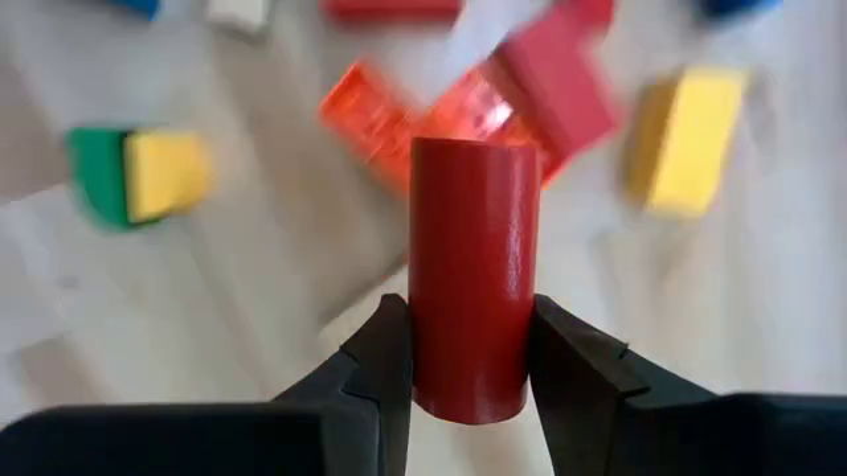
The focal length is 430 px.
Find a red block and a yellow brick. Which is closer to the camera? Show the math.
Red block: pixel (474, 177), depth ≈ 8.9 cm
Yellow brick: pixel (692, 105), depth ≈ 19.4 cm
Comparison: 8.9 < 19.4
Answer: red block
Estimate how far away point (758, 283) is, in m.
0.248
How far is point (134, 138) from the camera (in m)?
0.190
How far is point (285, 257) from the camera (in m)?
0.236
